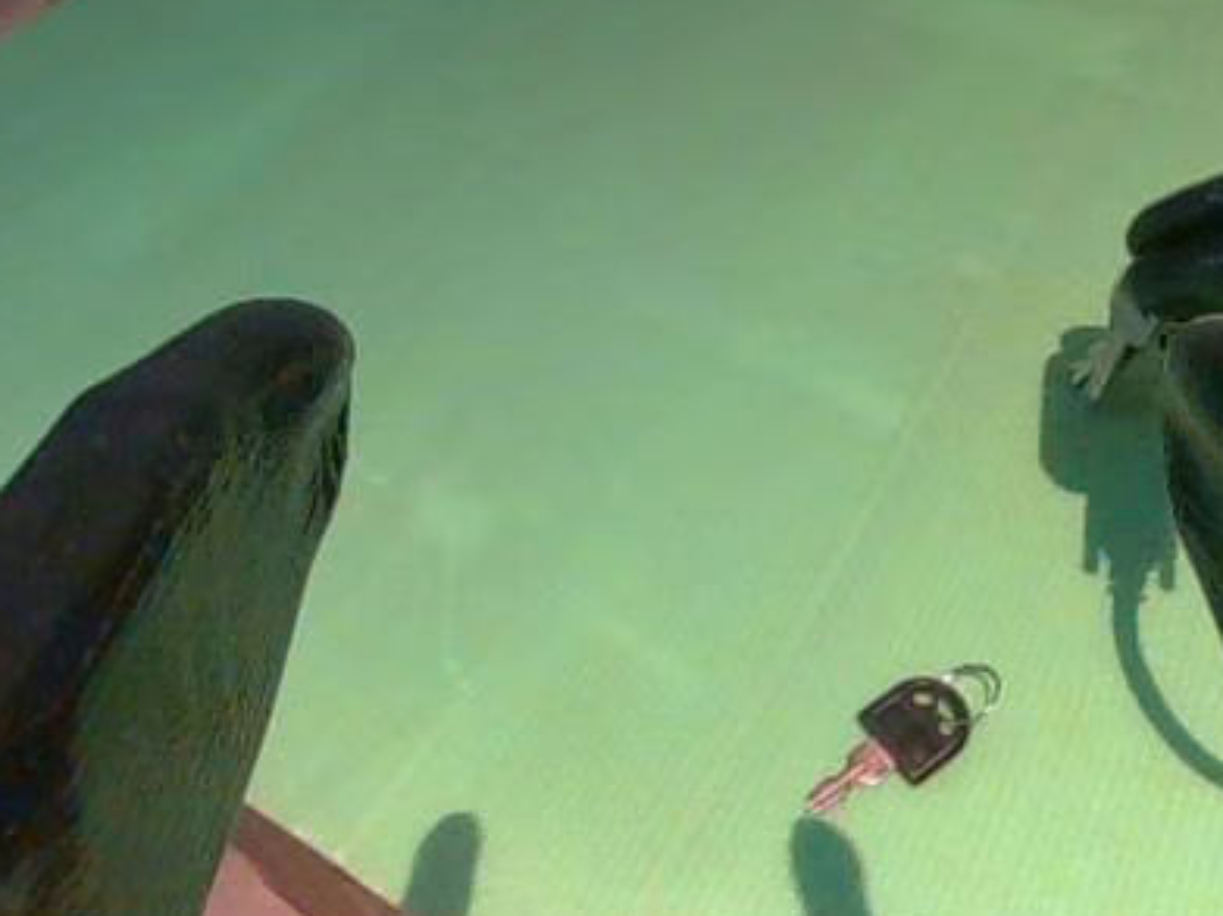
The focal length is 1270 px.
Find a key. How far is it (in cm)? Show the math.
Pixel: (921, 720)
Endpoints: (808, 805), (994, 672)
Size in pixels = sqrt((994 - 808)^2 + (805 - 672)^2) = 229 px
Physical size: about 5.4 cm
Distance from the camera = focal length * physical size / size in pixels = 1270 * 5.4 / 229 = 29.9 cm
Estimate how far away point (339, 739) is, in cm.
29.4
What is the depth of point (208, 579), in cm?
7.3
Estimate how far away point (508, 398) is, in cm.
36.6
